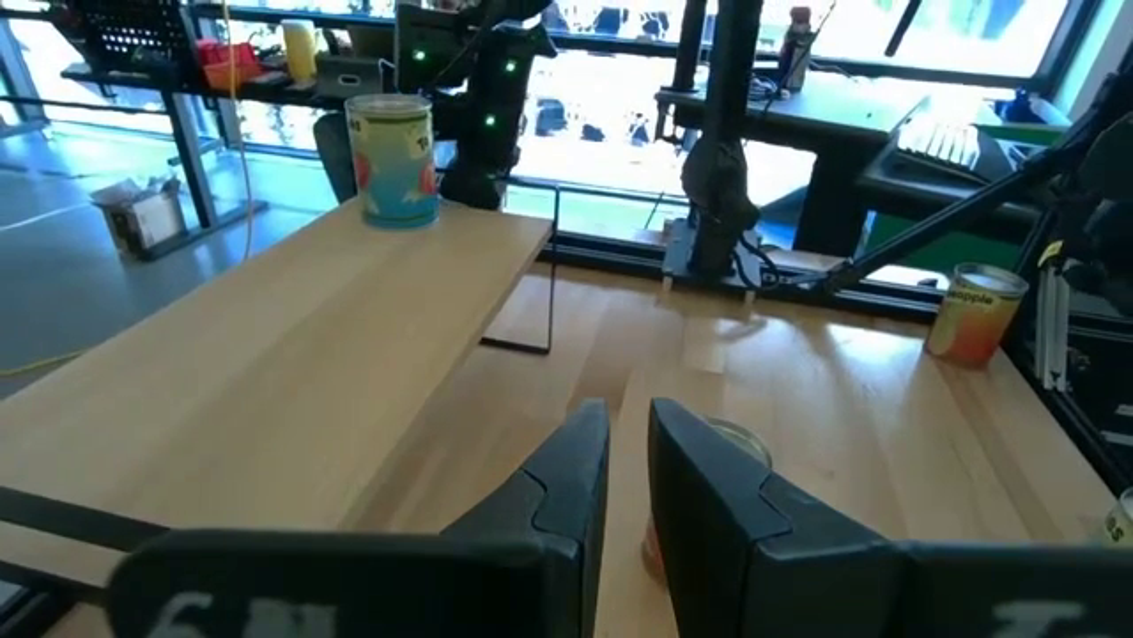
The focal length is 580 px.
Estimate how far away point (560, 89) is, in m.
3.29
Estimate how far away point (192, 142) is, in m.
2.68
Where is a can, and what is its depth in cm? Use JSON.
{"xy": [386, 117], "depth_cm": 43.3}
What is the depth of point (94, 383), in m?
0.29
